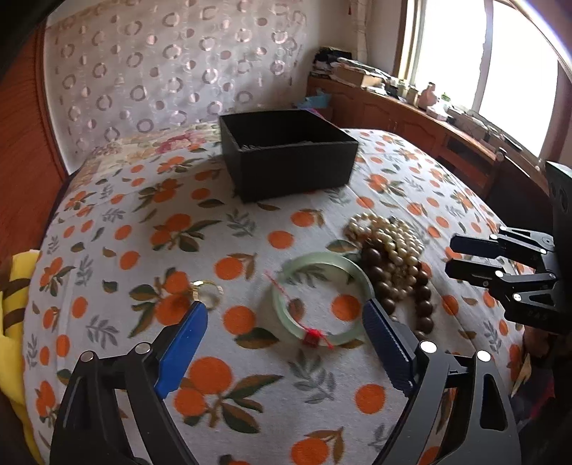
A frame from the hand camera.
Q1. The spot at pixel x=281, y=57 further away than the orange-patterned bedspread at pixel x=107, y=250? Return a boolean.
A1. true

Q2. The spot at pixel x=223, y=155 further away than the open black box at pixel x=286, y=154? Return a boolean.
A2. true

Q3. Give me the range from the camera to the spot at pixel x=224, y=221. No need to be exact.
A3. I'd estimate 19 cm.

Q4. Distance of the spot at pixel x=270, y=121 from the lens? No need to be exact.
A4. Close to 27 cm.

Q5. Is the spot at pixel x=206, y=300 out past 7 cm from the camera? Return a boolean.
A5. true

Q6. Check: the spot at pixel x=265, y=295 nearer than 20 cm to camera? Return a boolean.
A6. true

